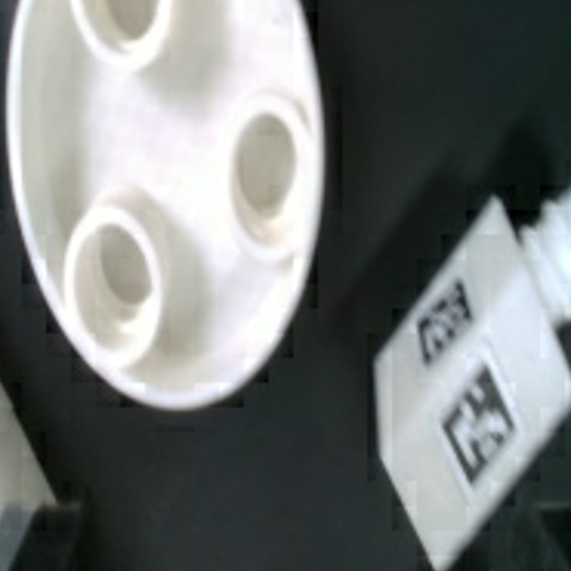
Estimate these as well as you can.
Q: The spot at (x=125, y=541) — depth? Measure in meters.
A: 0.212 m
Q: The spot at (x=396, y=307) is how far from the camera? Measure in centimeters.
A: 20.4 cm
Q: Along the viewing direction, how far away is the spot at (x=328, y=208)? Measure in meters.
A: 0.196 m
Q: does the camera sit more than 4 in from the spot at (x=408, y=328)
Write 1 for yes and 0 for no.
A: 1
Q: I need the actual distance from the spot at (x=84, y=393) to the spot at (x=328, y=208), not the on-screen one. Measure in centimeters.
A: 10.9 cm
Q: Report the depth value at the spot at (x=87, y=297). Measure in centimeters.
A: 17.0 cm
